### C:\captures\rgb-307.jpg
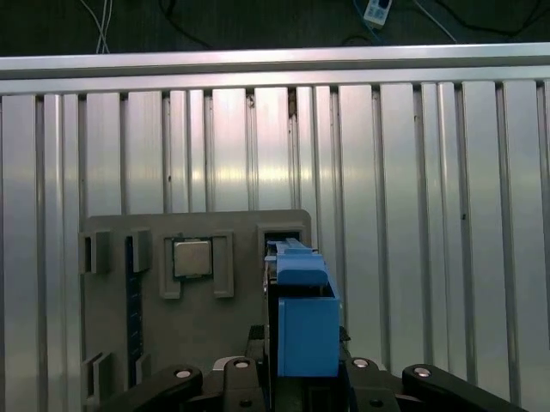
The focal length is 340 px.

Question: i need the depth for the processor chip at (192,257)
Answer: 30.0 centimeters.

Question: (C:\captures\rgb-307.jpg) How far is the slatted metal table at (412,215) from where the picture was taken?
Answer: 32.2 centimeters.

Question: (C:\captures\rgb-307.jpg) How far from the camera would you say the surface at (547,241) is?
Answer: 32.2 centimeters.

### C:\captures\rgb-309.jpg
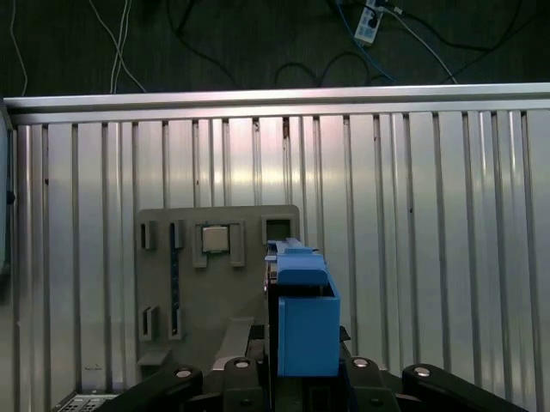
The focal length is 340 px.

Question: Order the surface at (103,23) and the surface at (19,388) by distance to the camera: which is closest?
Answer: The surface at (19,388).

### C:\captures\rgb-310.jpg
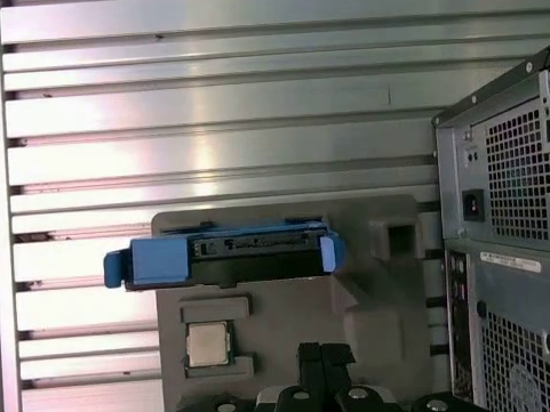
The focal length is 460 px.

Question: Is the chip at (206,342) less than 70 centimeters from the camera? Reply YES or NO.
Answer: YES.

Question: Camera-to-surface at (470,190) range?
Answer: 33.7 centimeters.

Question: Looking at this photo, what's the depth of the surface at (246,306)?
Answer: 36.0 centimeters.

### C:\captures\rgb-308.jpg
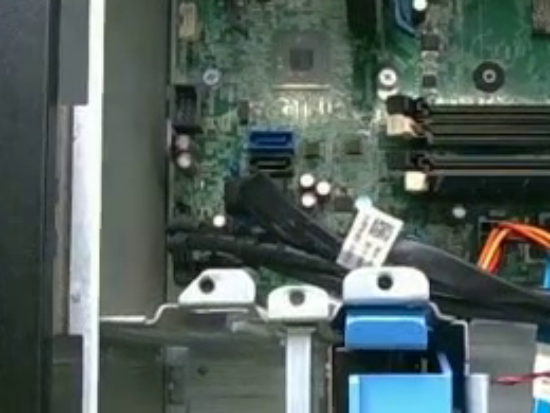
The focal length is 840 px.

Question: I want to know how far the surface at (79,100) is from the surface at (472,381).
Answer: 9.8 centimeters.

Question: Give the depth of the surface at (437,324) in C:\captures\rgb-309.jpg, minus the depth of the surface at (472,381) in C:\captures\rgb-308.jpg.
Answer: 26.7 centimeters.

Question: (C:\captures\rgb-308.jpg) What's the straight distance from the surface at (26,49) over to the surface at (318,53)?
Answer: 17.3 centimeters.

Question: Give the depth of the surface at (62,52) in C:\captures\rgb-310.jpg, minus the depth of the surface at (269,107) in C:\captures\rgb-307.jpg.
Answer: 6.1 centimeters.

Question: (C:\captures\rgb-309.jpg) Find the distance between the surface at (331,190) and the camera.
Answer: 44.9 centimeters.

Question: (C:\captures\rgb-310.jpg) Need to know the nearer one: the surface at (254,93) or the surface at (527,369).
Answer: The surface at (527,369).

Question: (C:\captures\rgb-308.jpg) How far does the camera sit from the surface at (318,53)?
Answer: 32.8 centimeters.

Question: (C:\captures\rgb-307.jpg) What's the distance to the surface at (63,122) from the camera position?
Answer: 32.2 centimeters.

